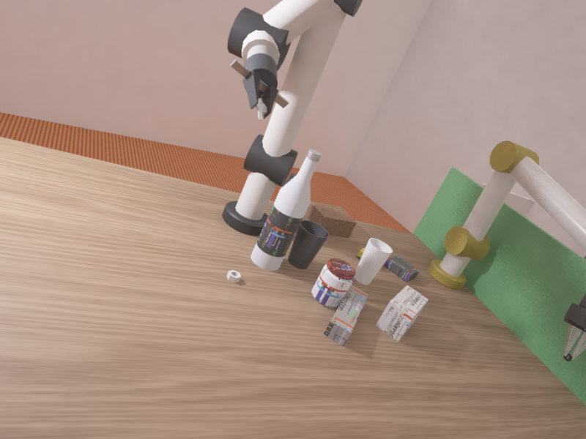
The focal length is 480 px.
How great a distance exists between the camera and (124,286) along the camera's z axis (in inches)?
34.38

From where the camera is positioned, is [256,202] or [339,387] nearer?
[339,387]

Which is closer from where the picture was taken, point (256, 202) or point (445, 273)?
point (256, 202)

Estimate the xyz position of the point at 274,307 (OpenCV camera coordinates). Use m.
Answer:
(-0.040, 0.187, 1.011)

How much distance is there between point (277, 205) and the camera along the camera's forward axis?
1087 millimetres

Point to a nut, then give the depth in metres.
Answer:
[234,276], 1.027 metres

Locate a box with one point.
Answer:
(330, 219)

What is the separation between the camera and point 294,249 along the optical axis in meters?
1.196

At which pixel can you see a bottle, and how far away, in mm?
(285, 216), 1080 mm

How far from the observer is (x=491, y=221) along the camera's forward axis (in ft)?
4.744

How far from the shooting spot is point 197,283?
0.973 m

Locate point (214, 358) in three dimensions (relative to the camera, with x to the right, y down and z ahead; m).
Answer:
(-0.132, 0.236, 0.805)

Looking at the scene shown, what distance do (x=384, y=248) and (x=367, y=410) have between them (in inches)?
20.66

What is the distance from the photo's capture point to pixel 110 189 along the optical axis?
117.0 centimetres

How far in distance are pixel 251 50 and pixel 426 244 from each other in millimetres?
1095

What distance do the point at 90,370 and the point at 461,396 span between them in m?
0.740

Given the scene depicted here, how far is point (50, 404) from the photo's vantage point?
61.1cm

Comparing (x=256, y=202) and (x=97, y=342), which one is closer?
(x=97, y=342)

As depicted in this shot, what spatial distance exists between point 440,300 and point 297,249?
1.626 feet

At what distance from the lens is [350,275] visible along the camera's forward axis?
106.9cm
